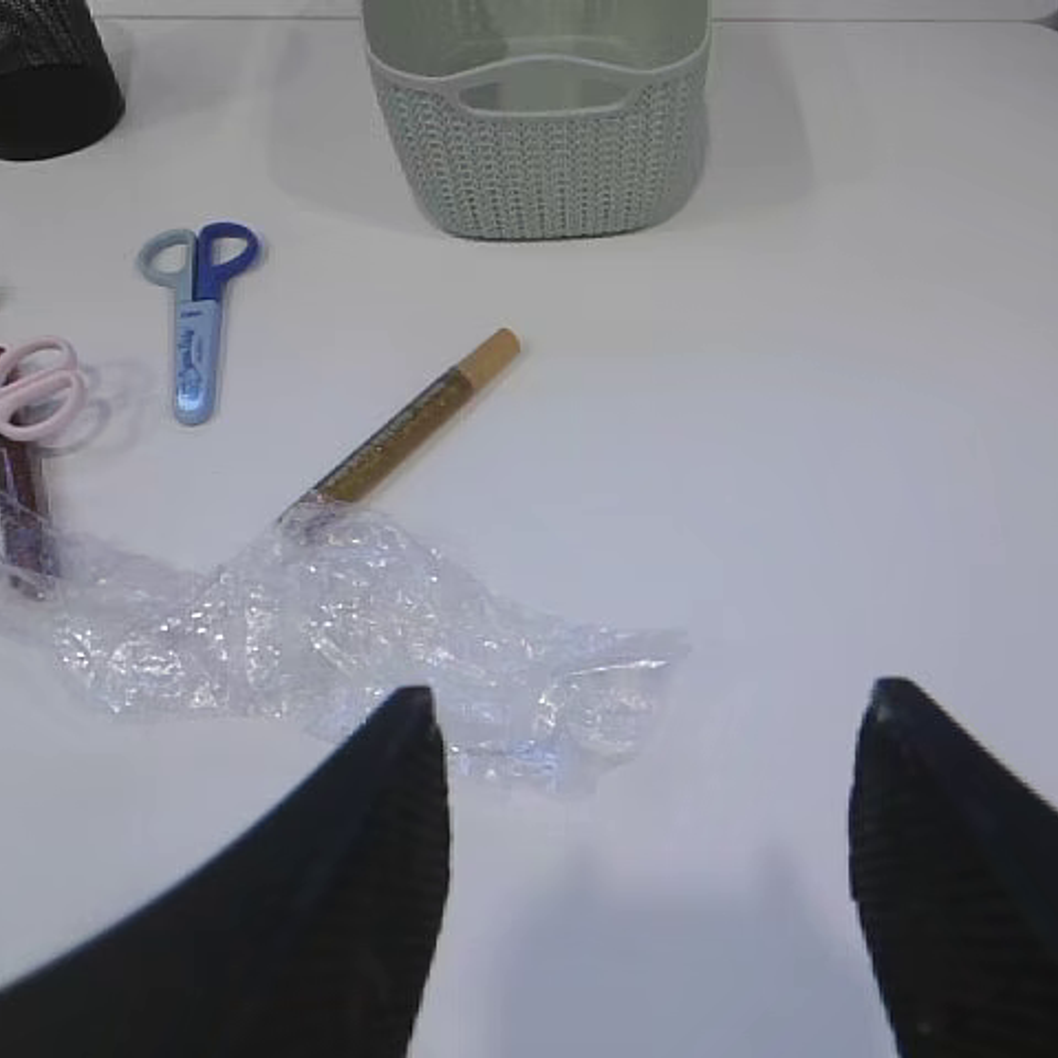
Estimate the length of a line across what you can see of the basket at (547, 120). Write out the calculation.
Actual span ≈ 14.0 cm
Opposite edges: (386, 120), (704, 120)
Apparent span = 704 - 386 = 318 px
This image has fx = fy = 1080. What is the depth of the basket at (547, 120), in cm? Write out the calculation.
Depth = focal length × actual span / apparent span = 1080 × 14.0 / 318 = 47.5 cm
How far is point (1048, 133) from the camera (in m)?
0.585
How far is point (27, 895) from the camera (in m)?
0.328
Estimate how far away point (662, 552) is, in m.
0.411
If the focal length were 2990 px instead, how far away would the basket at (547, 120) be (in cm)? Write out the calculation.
Depth = focal length × actual span / apparent span = 2990 × 14.0 / 318 = 131.6 cm
